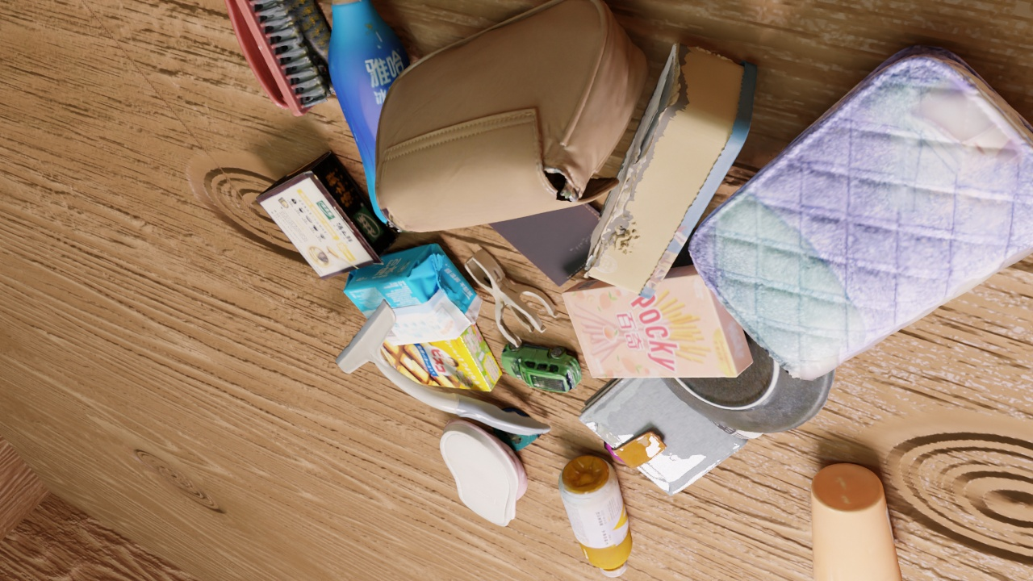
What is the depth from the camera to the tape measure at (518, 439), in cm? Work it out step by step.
Edge pixels: (502, 409), (536, 439)
Physical size across the line of sight ≈ 5.5 cm
Size in the image = sqrt((536 - 502)^2 + (439 - 409)^2) = 45 px
Focal length ≈ 740 px
Depth = focal length * physical size / size in the image = 740 * 5.5 / 45 = 90.4 cm
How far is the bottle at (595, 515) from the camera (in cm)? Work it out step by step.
Edge pixels: (579, 455), (613, 577)
Physical size across the line of sight ≈ 15.2 cm
Size in the image = sqrt((613 - 579)^2 + (577 - 455)^2) = 127 px
Depth = focal length * physical size / size in the image = 740 * 15.2 / 127 = 88.6 cm
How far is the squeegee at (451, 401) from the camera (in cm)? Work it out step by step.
Edge pixels: (377, 307), (545, 433)
Physical size across the line of sight ≈ 23.1 cm
Size in the image = sqrt((545 - 377)^2 + (433 - 307)^2) = 210 px
Depth = focal length * physical size / size in the image = 740 * 23.1 / 210 = 81.4 cm
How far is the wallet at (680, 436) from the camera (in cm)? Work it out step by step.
Edge pixels: (602, 388), (711, 470)
Physical size across the line of sight ≈ 13.0 cm
Size in the image = sqrt((711 - 602)^2 + (470 - 388)^2) = 136 px
Depth = focal length * physical size / size in the image = 740 * 13.0 / 136 = 70.7 cm
